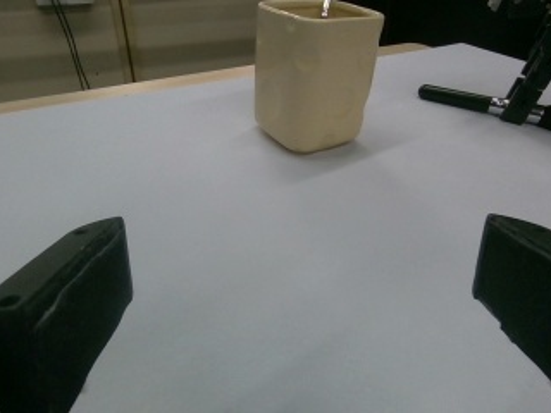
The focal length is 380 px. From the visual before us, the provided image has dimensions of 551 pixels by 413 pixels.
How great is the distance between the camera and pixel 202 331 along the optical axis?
7.20 inches

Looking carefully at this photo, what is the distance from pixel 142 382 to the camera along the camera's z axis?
0.527ft

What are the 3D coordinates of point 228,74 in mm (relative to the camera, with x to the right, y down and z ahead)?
(-69, -190, 537)

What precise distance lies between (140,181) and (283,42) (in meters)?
0.150

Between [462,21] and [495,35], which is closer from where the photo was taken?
[495,35]

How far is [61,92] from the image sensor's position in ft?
4.216

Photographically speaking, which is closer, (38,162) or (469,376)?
(469,376)

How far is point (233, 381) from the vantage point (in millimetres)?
164

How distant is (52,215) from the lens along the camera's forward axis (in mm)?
244

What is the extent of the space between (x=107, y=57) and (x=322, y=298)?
142.6 centimetres

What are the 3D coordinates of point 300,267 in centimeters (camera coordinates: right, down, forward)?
(1.4, 3.6, 22.1)

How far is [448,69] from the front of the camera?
0.551m

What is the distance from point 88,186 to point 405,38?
145.7cm

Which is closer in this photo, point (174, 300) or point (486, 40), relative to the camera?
point (174, 300)

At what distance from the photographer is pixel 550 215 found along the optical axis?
0.909 feet

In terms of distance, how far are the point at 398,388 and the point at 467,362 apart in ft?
0.128

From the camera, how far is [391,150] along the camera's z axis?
345mm
